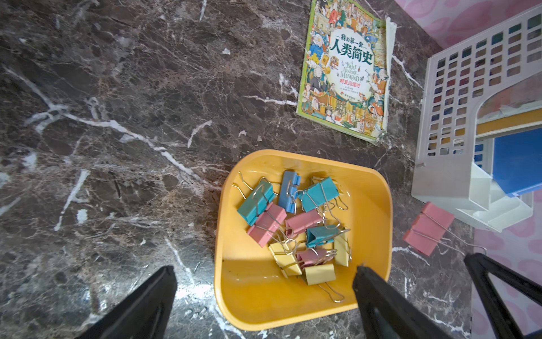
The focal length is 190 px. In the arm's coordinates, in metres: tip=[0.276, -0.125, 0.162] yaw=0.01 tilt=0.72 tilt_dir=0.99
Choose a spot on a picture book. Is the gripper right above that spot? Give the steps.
Picture book: at (349, 47)
Going straight down, the gripper lands at: (210, 227)
Error right in the image ≈ 0.226 m
Error up in the image ≈ 0.276 m
Image right, in the arm's axes = (cos(yaw), sin(yaw)) = (cos(0.01), sin(0.01)) = (1.000, 0.010)
Image up, in the arm's axes = (-sin(yaw), cos(yaw)) = (-0.010, 1.000)
Move = error right * image right + error up * image up = 0.226 * (1.000, 0.010) + 0.276 * (-0.010, 1.000) = (0.223, 0.278) m
New position = tip + move = (0.276, -0.125) + (0.223, 0.278) = (0.499, 0.153) m
Distance to move = sqrt(0.223^2 + 0.278^2) = 0.356 m
Lined up (within 0.02 m)? 0.356 >= 0.02, so no
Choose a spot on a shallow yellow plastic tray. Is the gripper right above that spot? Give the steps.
Shallow yellow plastic tray: at (262, 300)
Going straight down, the gripper lands at: (210, 227)
Error right in the image ≈ 0.052 m
Error up in the image ≈ -0.073 m
Image right, in the arm's axes = (cos(yaw), sin(yaw)) = (cos(0.01), sin(0.01)) = (1.000, 0.010)
Image up, in the arm's axes = (-sin(yaw), cos(yaw)) = (-0.010, 1.000)
Move = error right * image right + error up * image up = 0.052 * (1.000, 0.010) + (-0.073) * (-0.010, 1.000) = (0.053, -0.072) m
New position = tip + move = (0.276, -0.125) + (0.053, -0.072) = (0.329, -0.197) m
Distance to move = sqrt(0.053^2 + (-0.072)^2) = 0.089 m
Lined up (within 0.02 m)? 0.089 >= 0.02, so no
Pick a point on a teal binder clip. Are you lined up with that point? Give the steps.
Teal binder clip: at (322, 191)
Going straight down, the gripper lands at: (210, 227)
Error right in the image ≈ 0.146 m
Error up in the image ≈ 0.041 m
Image right, in the arm's axes = (cos(yaw), sin(yaw)) = (cos(0.01), sin(0.01)) = (1.000, 0.010)
Image up, in the arm's axes = (-sin(yaw), cos(yaw)) = (-0.010, 1.000)
Move = error right * image right + error up * image up = 0.146 * (1.000, 0.010) + 0.041 * (-0.010, 1.000) = (0.146, 0.042) m
New position = tip + move = (0.276, -0.125) + (0.146, 0.042) = (0.422, -0.083) m
Distance to move = sqrt(0.146^2 + 0.042^2) = 0.152 m
Lined up (within 0.02 m)? 0.152 >= 0.02, so no
